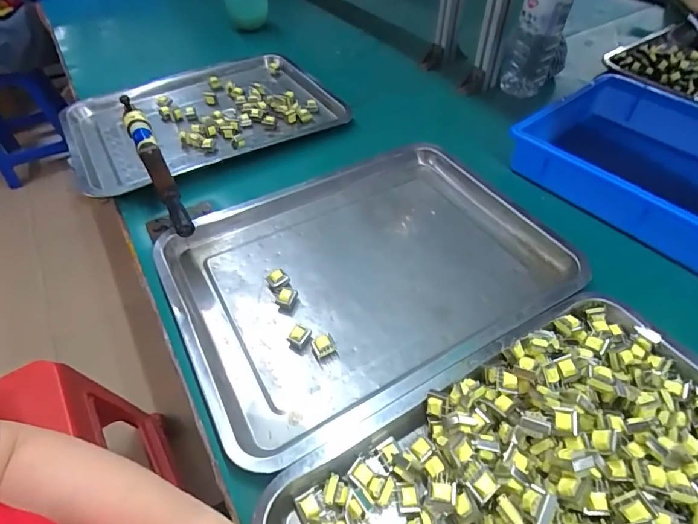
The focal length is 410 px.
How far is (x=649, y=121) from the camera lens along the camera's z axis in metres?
0.595

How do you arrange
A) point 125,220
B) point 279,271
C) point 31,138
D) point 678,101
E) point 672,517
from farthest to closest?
point 31,138
point 678,101
point 125,220
point 279,271
point 672,517

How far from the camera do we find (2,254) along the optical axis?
5.658ft

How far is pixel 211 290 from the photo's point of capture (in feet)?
1.451

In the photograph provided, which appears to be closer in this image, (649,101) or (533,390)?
(533,390)

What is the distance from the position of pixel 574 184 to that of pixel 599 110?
0.212m

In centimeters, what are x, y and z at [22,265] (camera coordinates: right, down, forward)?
(-136.7, 1.6, 173.8)

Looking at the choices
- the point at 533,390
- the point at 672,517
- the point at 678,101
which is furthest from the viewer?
the point at 678,101

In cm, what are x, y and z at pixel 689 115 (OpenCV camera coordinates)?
(46.1, -19.9, 56.1)

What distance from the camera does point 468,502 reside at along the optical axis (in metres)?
0.285

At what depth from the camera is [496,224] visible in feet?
1.622

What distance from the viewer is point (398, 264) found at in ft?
1.566

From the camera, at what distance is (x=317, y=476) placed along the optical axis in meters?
0.310

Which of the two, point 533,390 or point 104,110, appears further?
point 104,110

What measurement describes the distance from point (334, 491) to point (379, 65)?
0.912m

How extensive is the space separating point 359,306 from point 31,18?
5.161 feet

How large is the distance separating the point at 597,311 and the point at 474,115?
1.498ft

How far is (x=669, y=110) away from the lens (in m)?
0.576

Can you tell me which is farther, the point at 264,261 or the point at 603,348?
the point at 264,261

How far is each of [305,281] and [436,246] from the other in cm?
16.0

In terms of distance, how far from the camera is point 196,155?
59.2cm

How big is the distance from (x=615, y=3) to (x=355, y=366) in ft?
3.214

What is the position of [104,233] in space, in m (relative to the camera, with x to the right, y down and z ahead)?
(-0.996, -0.117, 1.688)
